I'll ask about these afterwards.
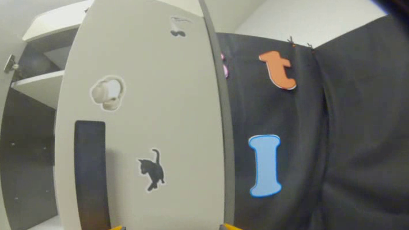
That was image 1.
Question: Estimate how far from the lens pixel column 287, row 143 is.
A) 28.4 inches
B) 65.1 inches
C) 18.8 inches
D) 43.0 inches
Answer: A) 28.4 inches

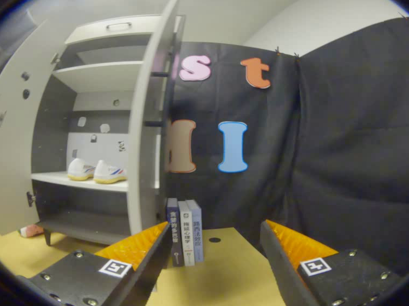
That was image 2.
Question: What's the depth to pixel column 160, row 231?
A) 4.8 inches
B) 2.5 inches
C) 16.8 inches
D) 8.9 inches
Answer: A) 4.8 inches

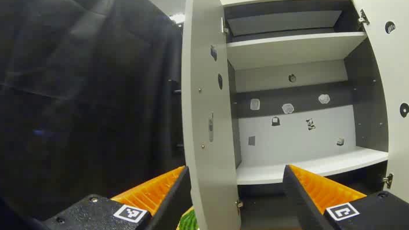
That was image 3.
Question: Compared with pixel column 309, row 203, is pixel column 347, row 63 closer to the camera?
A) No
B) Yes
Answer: A) No

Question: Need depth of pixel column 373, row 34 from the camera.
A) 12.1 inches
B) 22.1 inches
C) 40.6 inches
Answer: A) 12.1 inches

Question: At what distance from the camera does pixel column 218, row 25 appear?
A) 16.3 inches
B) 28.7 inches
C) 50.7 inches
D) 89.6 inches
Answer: A) 16.3 inches

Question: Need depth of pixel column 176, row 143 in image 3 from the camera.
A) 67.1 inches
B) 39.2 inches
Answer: B) 39.2 inches

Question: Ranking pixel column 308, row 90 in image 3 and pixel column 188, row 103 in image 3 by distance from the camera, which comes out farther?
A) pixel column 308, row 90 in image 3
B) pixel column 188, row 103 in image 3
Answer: A) pixel column 308, row 90 in image 3

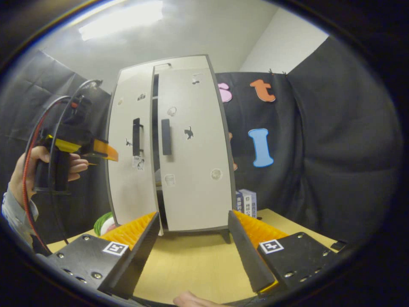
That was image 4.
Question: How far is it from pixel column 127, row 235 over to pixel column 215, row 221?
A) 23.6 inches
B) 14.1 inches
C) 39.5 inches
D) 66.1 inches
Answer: B) 14.1 inches

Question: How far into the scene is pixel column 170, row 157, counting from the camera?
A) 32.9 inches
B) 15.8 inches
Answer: B) 15.8 inches

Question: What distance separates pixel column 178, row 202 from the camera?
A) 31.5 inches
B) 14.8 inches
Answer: B) 14.8 inches

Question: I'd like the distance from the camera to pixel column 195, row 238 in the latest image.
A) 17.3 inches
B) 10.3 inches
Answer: A) 17.3 inches

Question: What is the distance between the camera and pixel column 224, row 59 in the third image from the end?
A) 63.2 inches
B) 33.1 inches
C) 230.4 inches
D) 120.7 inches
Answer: B) 33.1 inches

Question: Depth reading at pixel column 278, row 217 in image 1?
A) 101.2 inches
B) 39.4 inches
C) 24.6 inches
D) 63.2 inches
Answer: C) 24.6 inches

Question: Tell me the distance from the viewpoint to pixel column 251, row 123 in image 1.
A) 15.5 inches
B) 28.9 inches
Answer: B) 28.9 inches

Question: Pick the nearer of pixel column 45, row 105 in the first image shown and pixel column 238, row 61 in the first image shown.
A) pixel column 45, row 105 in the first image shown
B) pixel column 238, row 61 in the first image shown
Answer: A) pixel column 45, row 105 in the first image shown

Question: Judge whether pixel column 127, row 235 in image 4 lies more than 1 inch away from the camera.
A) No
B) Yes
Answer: B) Yes

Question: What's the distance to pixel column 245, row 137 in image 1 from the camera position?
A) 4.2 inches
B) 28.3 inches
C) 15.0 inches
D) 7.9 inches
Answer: B) 28.3 inches

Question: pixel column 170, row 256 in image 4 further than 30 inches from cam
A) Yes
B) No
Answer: B) No

